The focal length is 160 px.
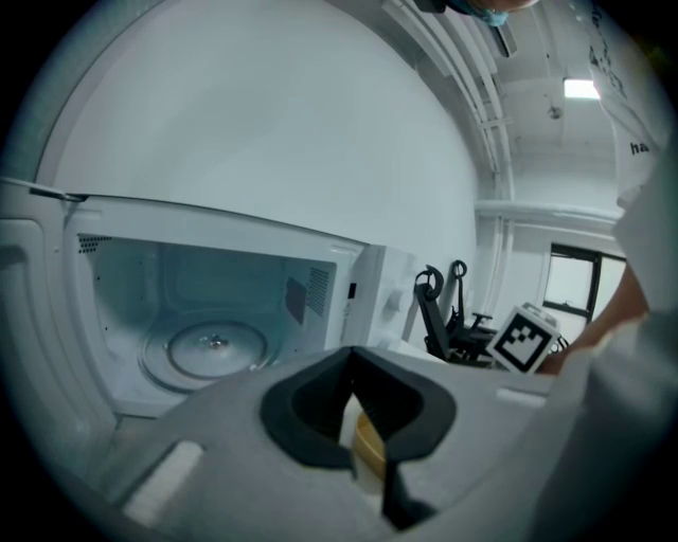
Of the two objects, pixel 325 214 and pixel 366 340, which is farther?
pixel 325 214

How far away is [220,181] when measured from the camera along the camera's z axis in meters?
0.341

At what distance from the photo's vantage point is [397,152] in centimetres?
74.4

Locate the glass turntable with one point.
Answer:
(213, 346)

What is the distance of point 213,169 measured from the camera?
0.321 metres

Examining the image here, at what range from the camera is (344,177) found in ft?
1.901

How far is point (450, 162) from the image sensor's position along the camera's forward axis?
1.219 metres

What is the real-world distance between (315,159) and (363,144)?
0.913ft

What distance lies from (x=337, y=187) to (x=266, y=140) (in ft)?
0.972

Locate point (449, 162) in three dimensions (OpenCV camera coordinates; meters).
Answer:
(1.025, -1.041, 1.198)

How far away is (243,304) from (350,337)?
29.8 centimetres

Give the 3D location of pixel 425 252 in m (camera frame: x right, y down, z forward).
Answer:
(0.589, -0.128, 1.070)

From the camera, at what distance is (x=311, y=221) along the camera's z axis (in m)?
0.533

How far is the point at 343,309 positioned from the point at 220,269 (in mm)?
311

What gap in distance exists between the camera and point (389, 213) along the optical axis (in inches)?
30.30

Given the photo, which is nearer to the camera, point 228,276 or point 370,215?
point 228,276

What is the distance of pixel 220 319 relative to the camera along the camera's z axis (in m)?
0.314

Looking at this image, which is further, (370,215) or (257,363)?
(370,215)
